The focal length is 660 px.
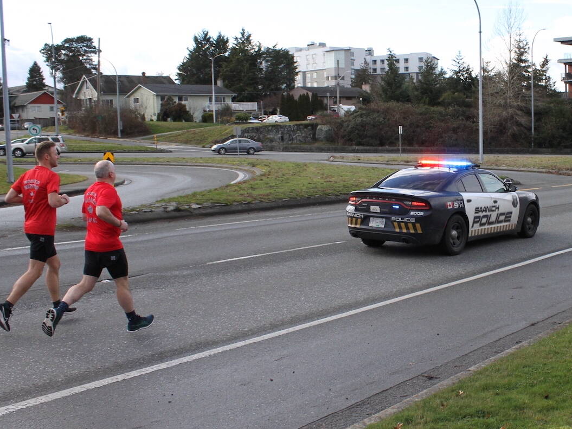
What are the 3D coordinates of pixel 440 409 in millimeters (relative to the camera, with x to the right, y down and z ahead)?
(1029, 1296, 4435)

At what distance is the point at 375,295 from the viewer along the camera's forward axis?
331 inches

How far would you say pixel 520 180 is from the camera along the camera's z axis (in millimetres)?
30968

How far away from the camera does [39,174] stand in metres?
6.80

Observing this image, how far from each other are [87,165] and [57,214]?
75.3ft

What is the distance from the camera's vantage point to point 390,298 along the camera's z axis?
8.26 meters

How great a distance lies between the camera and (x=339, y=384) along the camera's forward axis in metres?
5.36

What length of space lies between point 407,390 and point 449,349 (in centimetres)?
122

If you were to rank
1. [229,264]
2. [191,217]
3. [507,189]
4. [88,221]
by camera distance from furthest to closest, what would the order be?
[191,217], [507,189], [229,264], [88,221]

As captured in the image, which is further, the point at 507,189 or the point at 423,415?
the point at 507,189

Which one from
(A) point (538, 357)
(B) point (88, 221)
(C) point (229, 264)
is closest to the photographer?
(A) point (538, 357)

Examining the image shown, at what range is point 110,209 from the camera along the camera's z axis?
20.9 ft

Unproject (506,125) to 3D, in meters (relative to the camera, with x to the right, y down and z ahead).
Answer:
(22.53, -9.14, 68.10)

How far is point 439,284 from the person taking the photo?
9.09 m

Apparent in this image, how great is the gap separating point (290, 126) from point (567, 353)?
6908cm

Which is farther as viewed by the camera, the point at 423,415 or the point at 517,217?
the point at 517,217

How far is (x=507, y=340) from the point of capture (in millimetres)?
6536

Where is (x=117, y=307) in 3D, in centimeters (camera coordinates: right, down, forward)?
(-194, 108, 764)

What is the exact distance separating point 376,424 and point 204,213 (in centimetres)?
1350

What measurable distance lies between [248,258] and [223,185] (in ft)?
44.2

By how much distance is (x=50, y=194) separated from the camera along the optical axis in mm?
6674

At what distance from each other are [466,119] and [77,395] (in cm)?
7257

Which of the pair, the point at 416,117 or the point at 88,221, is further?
the point at 416,117
